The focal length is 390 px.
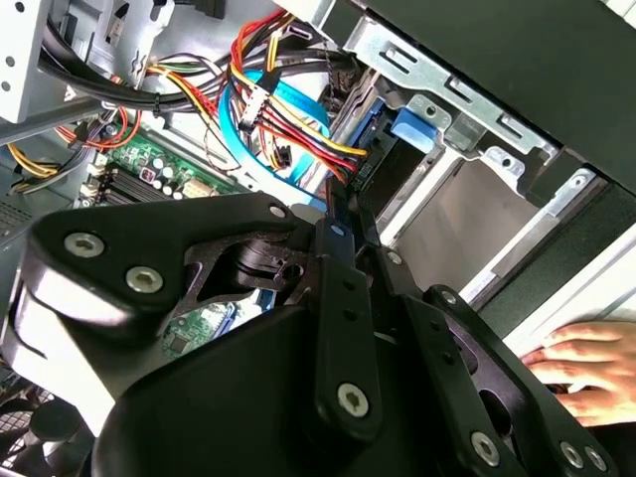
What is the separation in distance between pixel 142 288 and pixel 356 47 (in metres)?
0.104

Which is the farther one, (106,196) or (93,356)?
(106,196)

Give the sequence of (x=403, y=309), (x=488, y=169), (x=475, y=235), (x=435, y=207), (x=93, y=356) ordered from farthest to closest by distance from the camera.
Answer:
(x=435, y=207), (x=488, y=169), (x=475, y=235), (x=403, y=309), (x=93, y=356)

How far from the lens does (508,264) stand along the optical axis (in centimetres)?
16.2

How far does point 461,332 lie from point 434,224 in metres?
0.192

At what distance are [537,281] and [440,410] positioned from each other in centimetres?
11.0

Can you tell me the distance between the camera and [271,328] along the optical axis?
0.082 m

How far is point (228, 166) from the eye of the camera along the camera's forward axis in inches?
12.63

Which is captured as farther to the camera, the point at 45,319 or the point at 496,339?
the point at 496,339

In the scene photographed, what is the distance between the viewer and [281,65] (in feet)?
0.750

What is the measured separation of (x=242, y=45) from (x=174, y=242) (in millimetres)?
112

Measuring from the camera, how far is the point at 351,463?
0.207 ft

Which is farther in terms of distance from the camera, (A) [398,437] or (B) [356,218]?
(B) [356,218]

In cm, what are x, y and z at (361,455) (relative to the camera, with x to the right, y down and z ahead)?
(0.7, 3.6, 6.4)

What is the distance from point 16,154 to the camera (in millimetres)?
270

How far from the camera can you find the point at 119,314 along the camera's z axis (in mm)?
65

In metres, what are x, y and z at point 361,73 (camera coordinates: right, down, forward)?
(0.029, -0.108, 0.259)

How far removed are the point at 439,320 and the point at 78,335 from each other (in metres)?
0.079

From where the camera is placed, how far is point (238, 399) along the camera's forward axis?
6.4cm

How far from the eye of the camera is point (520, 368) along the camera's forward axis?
10.1 cm

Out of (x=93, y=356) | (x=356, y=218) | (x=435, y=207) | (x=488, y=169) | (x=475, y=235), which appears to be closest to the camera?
(x=93, y=356)

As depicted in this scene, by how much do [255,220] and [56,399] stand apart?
349 millimetres

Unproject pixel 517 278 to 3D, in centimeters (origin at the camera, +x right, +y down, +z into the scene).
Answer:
(8.1, 1.7, 15.9)
